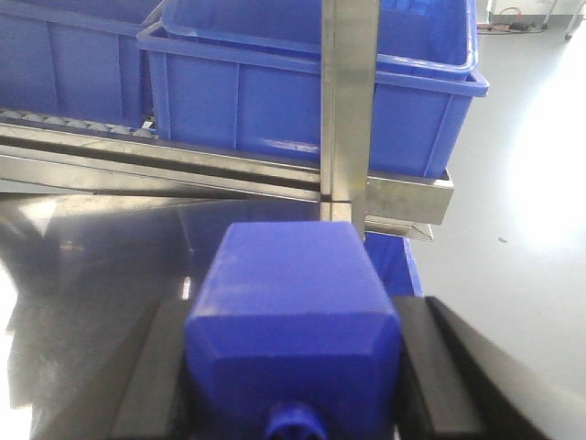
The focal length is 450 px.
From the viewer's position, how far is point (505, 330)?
143.1 centimetres

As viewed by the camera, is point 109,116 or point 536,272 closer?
point 109,116

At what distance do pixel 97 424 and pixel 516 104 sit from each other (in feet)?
11.400

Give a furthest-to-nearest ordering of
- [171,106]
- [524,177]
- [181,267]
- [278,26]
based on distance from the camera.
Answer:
1. [524,177]
2. [278,26]
3. [171,106]
4. [181,267]

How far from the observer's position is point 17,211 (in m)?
0.616

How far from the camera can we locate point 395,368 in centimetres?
8.7

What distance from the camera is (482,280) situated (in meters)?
1.624

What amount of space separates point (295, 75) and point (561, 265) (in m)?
1.533

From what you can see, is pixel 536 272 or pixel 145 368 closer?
pixel 145 368

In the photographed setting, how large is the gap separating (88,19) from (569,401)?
0.723 metres

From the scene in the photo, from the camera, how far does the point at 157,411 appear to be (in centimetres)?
7.2

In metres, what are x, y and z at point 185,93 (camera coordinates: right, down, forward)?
(-0.152, -0.156, 0.641)

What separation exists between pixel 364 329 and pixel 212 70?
58.9 cm

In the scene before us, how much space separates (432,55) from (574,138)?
7.629 feet

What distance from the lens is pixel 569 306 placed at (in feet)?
4.998

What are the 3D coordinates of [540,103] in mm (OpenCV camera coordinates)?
(1696, -691, 3123)

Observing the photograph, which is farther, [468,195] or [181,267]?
[468,195]

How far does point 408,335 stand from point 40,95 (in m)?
0.765

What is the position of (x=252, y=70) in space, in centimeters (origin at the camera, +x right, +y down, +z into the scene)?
(-5.5, -18.1, 61.4)

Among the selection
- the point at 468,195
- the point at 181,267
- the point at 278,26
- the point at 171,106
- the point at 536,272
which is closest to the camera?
the point at 181,267

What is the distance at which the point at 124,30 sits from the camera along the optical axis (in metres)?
0.648

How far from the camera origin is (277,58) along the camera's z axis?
1.956 feet

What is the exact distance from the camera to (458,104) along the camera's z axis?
0.615m
